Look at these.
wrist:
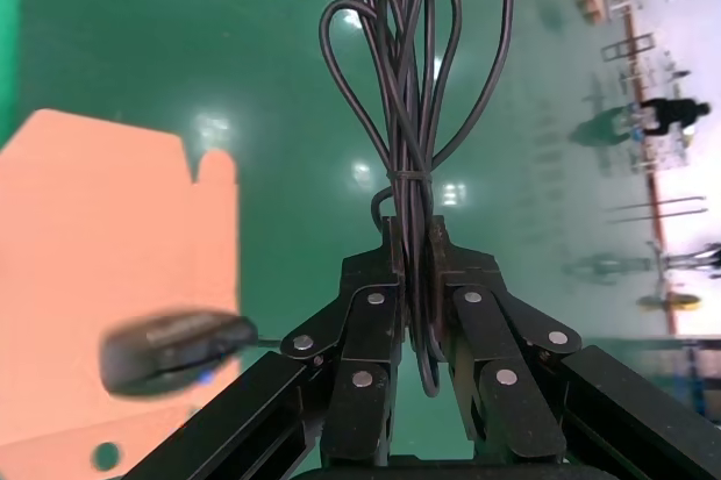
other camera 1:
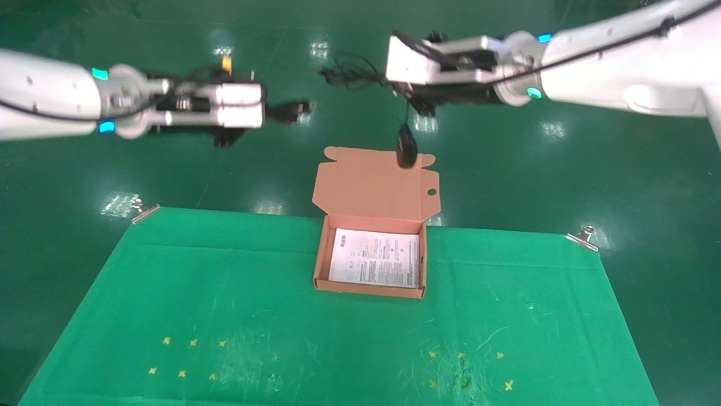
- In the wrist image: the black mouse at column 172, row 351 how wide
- ~8.1 cm
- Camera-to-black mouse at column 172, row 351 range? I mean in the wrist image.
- ~53.3 cm
